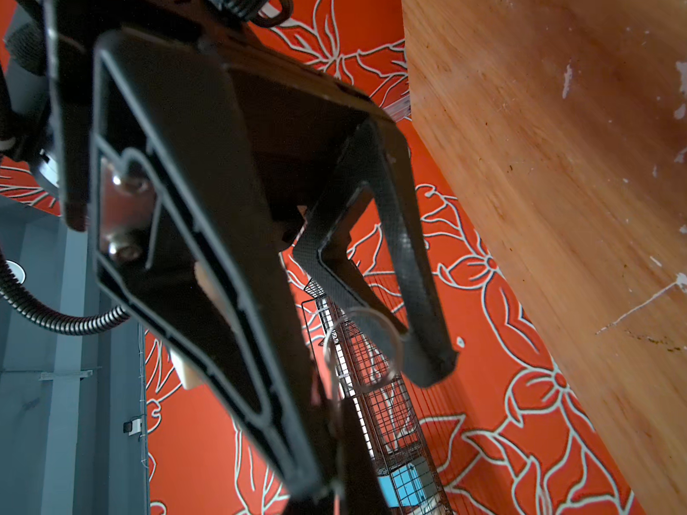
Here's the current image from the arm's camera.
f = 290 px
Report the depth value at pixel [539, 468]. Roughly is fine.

about 53 centimeters

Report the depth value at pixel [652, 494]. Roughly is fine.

about 42 centimeters

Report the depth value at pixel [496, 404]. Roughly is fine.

about 58 centimeters

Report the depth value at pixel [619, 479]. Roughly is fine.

about 50 centimeters

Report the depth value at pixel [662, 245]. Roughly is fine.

about 24 centimeters

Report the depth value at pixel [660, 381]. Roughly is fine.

about 31 centimeters

